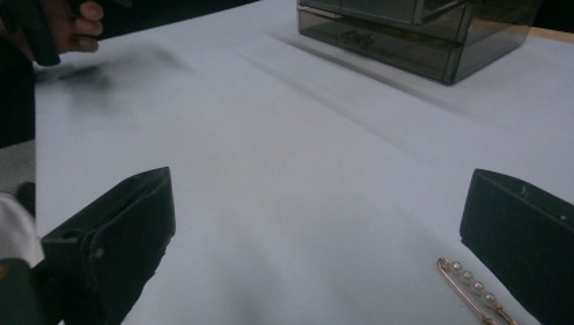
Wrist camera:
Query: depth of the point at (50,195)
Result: ~20.9 centimeters.
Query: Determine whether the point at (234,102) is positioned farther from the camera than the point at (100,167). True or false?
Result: True.
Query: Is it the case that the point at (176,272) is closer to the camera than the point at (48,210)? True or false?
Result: True.
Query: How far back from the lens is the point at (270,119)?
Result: ~25.8 centimeters.
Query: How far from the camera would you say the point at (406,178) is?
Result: ~19.1 centimeters.
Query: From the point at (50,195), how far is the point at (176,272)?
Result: ~12.8 centimeters.
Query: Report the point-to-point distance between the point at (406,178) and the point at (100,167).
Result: ~22.7 centimeters.
